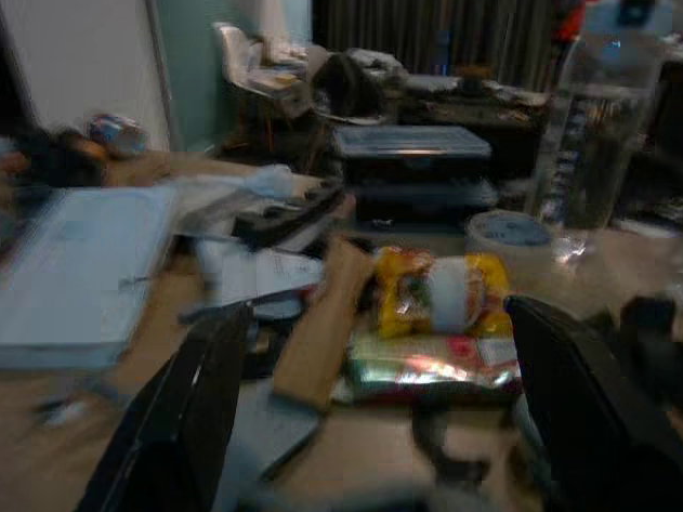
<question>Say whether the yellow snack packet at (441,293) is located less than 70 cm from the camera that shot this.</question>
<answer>yes</answer>
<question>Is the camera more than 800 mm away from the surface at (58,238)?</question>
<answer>no</answer>
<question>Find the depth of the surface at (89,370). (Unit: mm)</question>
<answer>306 mm.</answer>
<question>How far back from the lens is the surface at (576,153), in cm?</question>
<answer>About 39.4 cm.</answer>
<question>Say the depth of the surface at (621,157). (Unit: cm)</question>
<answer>Estimated at 38.0 cm.</answer>
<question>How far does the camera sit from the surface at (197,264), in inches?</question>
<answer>Estimated at 16.7 in.</answer>
